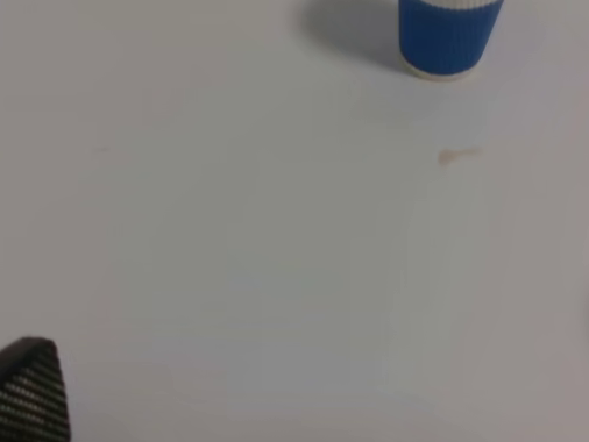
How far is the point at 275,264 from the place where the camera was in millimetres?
393

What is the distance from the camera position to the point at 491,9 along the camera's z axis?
1.411 feet

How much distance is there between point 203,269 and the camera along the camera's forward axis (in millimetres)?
392

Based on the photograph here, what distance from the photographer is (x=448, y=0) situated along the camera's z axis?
1.363 ft
